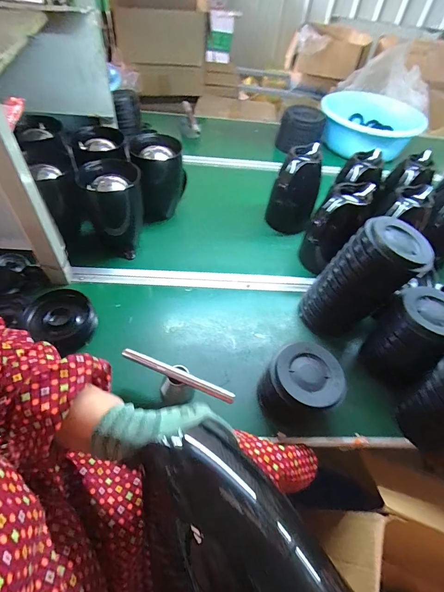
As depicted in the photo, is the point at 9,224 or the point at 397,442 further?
the point at 9,224

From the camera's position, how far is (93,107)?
0.90 metres

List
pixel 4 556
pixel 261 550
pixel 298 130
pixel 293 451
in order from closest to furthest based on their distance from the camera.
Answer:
1. pixel 4 556
2. pixel 261 550
3. pixel 293 451
4. pixel 298 130

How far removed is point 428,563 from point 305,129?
1293 millimetres

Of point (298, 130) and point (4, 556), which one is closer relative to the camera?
point (4, 556)

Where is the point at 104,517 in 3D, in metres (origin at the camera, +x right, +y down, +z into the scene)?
(-0.131, 0.247, 0.347)

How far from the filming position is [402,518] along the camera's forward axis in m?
0.50

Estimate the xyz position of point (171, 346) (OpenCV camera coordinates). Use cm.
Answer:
(-10.1, 10.2, 62.5)

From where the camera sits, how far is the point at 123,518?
355mm

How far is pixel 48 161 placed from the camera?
67.5 centimetres

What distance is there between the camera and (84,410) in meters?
0.31

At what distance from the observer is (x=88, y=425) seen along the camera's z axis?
0.30m

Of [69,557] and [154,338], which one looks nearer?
[69,557]

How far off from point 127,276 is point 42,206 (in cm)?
21.9

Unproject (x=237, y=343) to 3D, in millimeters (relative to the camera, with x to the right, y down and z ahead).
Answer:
(33, 99, 641)

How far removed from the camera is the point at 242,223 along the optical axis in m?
0.90

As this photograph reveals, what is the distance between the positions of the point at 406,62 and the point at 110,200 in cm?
190.9

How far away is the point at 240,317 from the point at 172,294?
16.3cm

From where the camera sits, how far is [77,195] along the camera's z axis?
2.131ft

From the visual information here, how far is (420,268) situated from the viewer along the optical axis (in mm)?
509

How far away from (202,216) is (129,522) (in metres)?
0.75

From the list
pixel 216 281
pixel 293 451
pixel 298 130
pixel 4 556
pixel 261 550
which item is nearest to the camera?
pixel 4 556

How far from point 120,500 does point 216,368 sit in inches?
11.10
